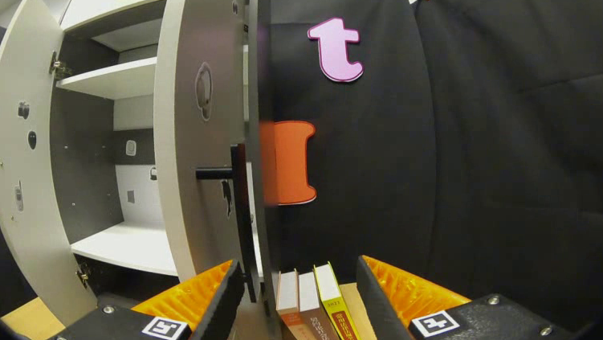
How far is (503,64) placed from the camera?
0.54 metres

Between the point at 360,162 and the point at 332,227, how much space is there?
236 mm

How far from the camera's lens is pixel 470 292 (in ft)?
2.04

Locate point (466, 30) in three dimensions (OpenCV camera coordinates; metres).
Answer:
(0.609, -0.543, 0.653)

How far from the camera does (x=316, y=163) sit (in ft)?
2.44

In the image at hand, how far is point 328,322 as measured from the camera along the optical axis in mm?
267

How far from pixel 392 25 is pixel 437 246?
3.088 ft

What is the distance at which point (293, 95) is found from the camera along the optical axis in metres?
0.73

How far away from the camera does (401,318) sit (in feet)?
0.26

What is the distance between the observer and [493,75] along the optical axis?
1.929 ft

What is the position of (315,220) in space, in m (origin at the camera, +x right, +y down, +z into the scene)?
(0.043, 0.170, 0.747)

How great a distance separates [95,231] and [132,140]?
0.30 meters

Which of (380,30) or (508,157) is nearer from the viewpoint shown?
(508,157)

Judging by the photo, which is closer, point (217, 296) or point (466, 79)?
point (217, 296)

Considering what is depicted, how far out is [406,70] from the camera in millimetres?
786

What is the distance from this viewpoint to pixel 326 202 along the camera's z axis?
29.49 inches

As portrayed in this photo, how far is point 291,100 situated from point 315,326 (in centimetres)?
65.1

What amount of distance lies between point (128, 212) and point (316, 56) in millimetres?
789

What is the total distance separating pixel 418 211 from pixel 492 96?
486mm

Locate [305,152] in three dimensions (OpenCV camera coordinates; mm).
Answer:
(12, -56, 721)

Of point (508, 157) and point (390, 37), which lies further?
point (390, 37)
